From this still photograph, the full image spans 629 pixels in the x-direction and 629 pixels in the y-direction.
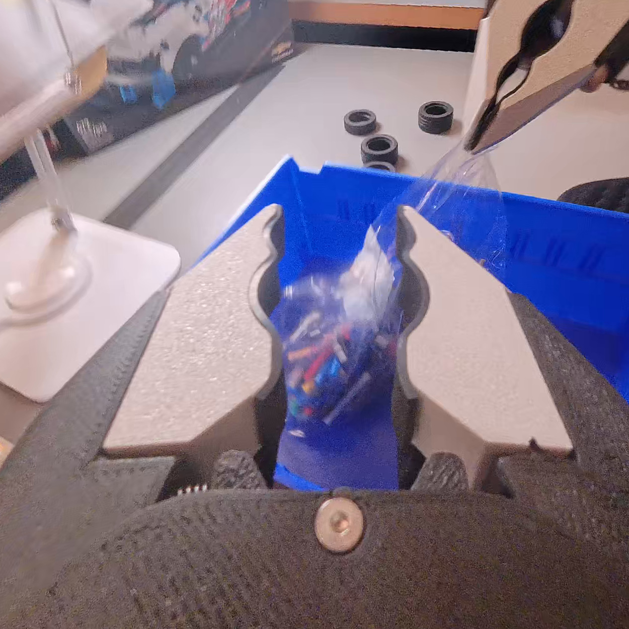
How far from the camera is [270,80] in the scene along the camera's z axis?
609 mm

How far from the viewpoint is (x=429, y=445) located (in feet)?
0.246

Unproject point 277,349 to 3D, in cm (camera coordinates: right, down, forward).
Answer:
(-0.7, 0.5, 8.2)

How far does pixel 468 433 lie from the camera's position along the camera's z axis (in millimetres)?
67

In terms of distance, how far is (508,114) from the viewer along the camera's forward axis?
0.584 feet

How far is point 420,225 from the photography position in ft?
0.372

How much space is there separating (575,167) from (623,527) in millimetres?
466

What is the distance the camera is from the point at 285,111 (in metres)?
0.548

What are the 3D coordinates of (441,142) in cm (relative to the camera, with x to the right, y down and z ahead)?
(15.8, -21.5, 45.9)

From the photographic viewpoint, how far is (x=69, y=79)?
0.309 m

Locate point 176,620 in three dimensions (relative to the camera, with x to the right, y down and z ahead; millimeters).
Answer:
(-14, 31, 50)

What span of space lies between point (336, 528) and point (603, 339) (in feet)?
1.067

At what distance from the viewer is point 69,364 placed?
1.193ft

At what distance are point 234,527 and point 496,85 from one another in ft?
0.691

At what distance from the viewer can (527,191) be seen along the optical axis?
1.294 feet
